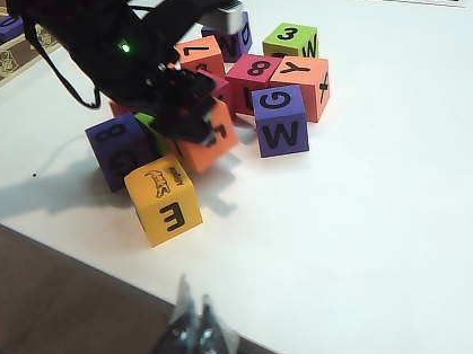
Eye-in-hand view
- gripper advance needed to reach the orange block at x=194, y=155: 307 millimeters
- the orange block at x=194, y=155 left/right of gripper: Left
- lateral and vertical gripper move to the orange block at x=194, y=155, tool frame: 42 millimeters to the left, then 189 millimeters down
